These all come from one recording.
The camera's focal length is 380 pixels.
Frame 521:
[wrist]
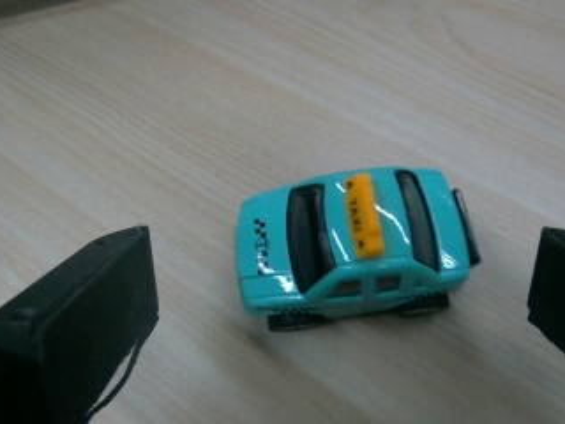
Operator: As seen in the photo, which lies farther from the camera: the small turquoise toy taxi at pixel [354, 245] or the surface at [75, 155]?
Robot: The surface at [75, 155]
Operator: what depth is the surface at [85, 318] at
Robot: 6.2 centimetres
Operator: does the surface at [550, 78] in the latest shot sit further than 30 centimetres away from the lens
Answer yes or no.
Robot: No
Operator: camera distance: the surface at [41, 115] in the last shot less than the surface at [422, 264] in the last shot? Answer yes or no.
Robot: No
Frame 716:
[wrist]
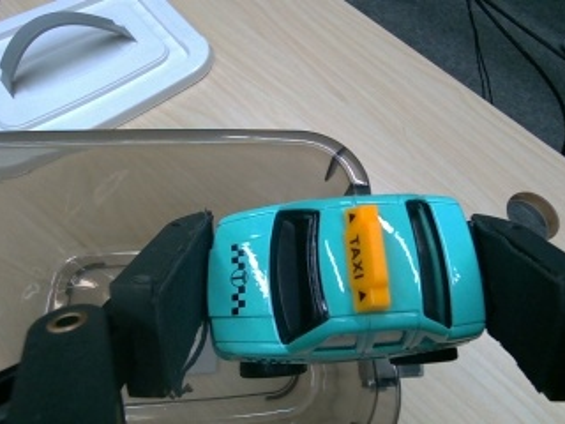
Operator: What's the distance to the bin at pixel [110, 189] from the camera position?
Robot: 24.4 centimetres
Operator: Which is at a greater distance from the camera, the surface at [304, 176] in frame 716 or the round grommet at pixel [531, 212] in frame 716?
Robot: The round grommet at pixel [531, 212] in frame 716
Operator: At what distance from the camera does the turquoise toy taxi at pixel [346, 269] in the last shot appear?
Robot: 7.0 centimetres
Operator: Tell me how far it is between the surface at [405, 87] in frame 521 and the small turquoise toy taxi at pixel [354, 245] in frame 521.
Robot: 8.6 centimetres
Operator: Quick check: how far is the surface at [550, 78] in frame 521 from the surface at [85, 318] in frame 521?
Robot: 17.1 centimetres
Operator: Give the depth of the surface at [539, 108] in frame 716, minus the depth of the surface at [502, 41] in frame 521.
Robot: 107.7 centimetres
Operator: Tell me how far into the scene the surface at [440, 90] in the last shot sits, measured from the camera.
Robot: 39.7 centimetres
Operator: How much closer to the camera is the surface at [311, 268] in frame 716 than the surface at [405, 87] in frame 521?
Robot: 7.5 centimetres
